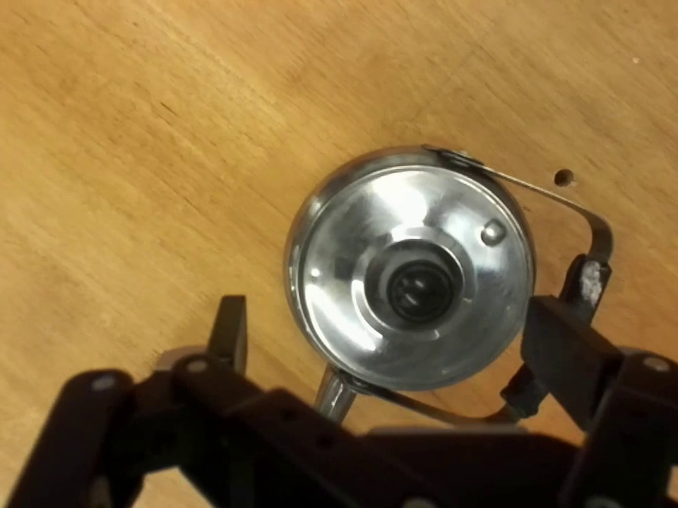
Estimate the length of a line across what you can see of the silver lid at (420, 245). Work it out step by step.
Physical span ≈ 10.1 cm
Edge pixels: (360, 378), (456, 168)
Apparent span = √((456 − 360)² + (378 − 168)²) = 231 px
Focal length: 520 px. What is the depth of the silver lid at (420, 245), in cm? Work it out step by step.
Depth = focal length × physical span / apparent span = 520 × 10.1 / 231 = 22.7 cm
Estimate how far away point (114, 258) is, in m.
0.305
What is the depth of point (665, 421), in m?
0.089
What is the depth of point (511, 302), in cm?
21.8
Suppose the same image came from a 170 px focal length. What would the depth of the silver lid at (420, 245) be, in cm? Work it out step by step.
Depth = focal length × physical span / apparent span = 170 × 10.1 / 231 = 7.4 cm
